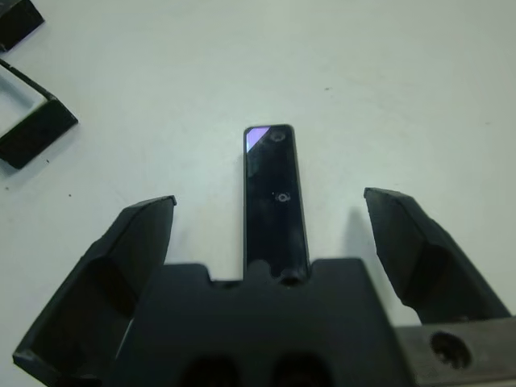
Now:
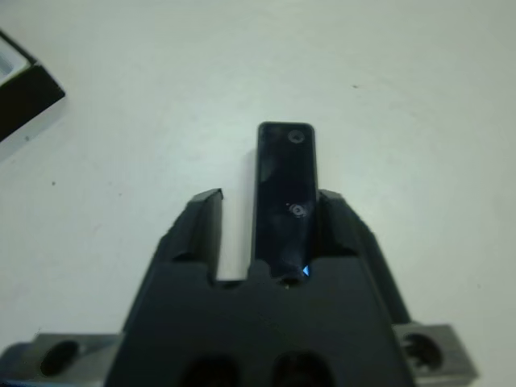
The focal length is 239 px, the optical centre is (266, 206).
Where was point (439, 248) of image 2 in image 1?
hidden
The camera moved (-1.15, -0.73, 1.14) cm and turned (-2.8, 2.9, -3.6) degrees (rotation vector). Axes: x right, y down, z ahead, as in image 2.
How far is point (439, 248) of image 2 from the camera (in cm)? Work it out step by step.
Match in image 1: hidden, so can't triangulate
Depth by eye ≈ 11.4 cm
